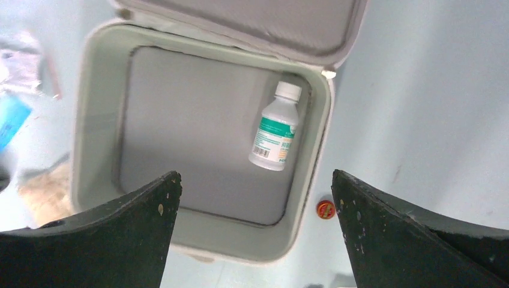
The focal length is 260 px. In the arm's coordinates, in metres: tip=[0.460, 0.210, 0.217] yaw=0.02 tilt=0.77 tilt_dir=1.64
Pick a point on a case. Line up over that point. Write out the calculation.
Case: pixel (186, 64)
Going straight down, the gripper lands at: (262, 145)
Offset right in the picture ≈ -0.098 m
Offset up in the picture ≈ 0.098 m
Picture right, in the arm's axes = (cos(yaw), sin(yaw)) = (cos(0.02), sin(0.02)) = (1.000, 0.020)
Picture up, in the arm's axes = (-sin(yaw), cos(yaw)) = (-0.020, 1.000)
Move = offset right × picture right + offset up × picture up = -0.098 × (1.000, 0.020) + 0.098 × (-0.020, 1.000) = (-0.100, 0.096) m
New position = tip + move = (0.460, 0.210) + (-0.100, 0.096) = (0.360, 0.306) m
Length of the move = √((-0.100)² + 0.096²) = 0.139 m
Already lined up (within 0.02 m)? 0.139 ≥ 0.02, so no
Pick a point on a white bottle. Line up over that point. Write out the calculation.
White bottle: pixel (280, 116)
Going straight down, the gripper lands at: (262, 145)
Offset right in the picture ≈ 0.020 m
Offset up in the picture ≈ 0.033 m
Picture right, in the arm's axes = (cos(yaw), sin(yaw)) = (cos(0.02), sin(0.02)) = (1.000, 0.020)
Picture up, in the arm's axes = (-sin(yaw), cos(yaw)) = (-0.020, 1.000)
Move = offset right × picture right + offset up × picture up = 0.020 × (1.000, 0.020) + 0.033 × (-0.020, 1.000) = (0.019, 0.033) m
New position = tip + move = (0.460, 0.210) + (0.019, 0.033) = (0.479, 0.243) m
Length of the move = √(0.019² + 0.033²) = 0.038 m
Already lined up (within 0.02 m)? 0.038 ≥ 0.02, so no
